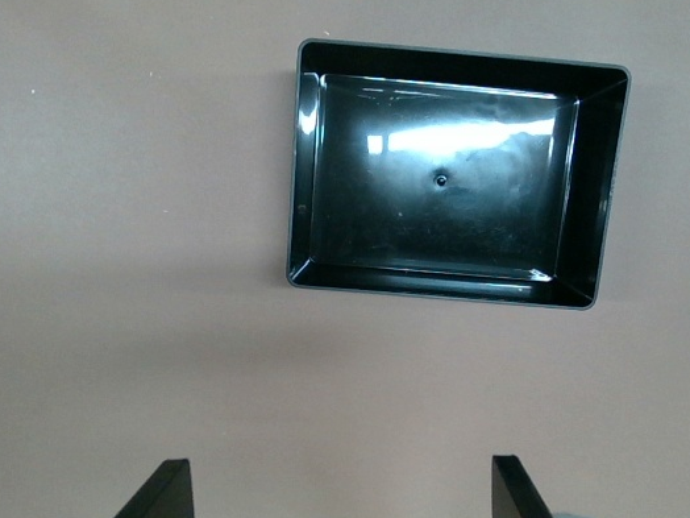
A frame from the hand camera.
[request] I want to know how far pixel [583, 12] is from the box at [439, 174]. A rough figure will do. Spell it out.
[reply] two hundred thirty-six millimetres
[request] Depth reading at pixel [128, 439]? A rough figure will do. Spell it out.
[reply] six hundred seventy millimetres
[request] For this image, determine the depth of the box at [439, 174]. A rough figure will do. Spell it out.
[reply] five hundred ninety-four millimetres
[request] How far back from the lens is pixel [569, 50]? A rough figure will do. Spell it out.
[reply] five hundred sixty-three millimetres
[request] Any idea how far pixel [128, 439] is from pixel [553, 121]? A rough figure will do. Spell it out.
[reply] six hundred sixty millimetres
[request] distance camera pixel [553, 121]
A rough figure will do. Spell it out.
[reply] five hundred seventy-seven millimetres
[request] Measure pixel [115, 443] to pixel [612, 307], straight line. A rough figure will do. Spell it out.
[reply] six hundred fifty-seven millimetres
